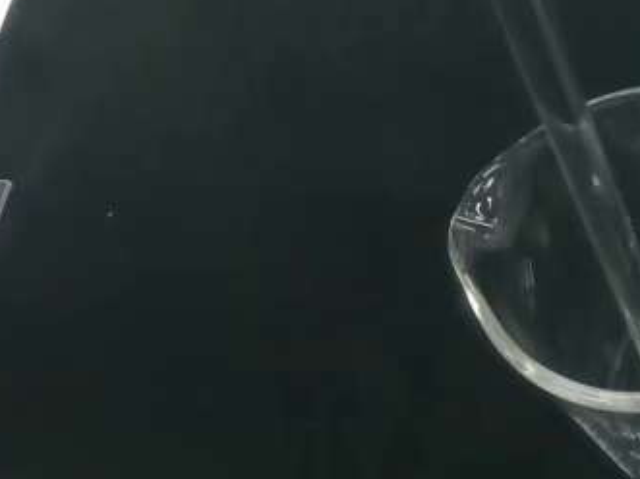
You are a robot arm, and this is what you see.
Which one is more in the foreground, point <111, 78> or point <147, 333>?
Point <147, 333>
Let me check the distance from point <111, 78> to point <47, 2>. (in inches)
2.5in
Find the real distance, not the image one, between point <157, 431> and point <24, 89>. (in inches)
7.1in
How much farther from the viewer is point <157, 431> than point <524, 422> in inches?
2.1in
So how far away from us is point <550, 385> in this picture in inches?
8.9in
